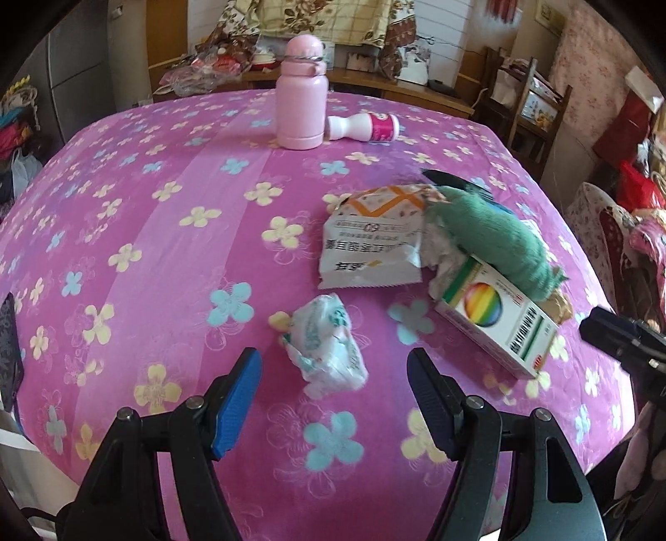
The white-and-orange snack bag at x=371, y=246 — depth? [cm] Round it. 19
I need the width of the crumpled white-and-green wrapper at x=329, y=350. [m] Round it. 0.04
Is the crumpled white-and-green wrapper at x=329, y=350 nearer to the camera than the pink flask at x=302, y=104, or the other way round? crumpled white-and-green wrapper
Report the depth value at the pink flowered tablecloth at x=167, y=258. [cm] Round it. 19
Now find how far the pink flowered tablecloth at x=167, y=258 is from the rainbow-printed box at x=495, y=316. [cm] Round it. 27
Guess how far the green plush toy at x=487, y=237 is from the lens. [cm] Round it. 15
